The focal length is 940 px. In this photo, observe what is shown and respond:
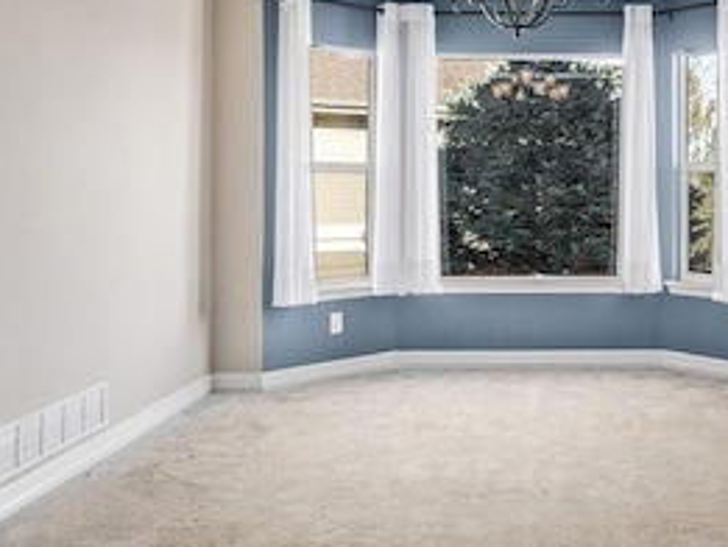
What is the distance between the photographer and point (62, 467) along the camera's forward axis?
390cm

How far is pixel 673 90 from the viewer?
557 cm

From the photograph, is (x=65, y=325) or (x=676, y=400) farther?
(x=676, y=400)

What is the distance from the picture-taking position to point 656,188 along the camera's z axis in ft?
18.4

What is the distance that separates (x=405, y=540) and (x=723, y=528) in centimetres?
102

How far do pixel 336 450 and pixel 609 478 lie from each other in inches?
47.1

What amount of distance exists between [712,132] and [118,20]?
3.40 m

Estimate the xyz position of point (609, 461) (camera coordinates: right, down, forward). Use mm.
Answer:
(1001, 762, 3781)

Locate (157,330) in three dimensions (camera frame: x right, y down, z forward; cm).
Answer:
(-94, 25, 474)

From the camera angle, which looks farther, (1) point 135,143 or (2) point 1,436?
(1) point 135,143

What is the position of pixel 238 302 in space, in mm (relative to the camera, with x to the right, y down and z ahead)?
(-653, 145, 5386)

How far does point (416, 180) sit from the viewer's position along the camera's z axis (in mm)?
5771

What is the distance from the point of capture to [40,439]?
3731 mm

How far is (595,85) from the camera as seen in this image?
230 inches

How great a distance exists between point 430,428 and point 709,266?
222cm

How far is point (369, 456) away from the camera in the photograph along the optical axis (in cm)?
405

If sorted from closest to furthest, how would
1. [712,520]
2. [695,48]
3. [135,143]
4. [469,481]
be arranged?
[712,520], [469,481], [135,143], [695,48]

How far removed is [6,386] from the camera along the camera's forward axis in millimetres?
3535

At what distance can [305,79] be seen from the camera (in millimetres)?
5375

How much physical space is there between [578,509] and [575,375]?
2348 mm

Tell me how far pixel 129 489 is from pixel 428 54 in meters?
3.10

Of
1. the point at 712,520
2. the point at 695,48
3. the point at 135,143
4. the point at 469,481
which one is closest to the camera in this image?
the point at 712,520
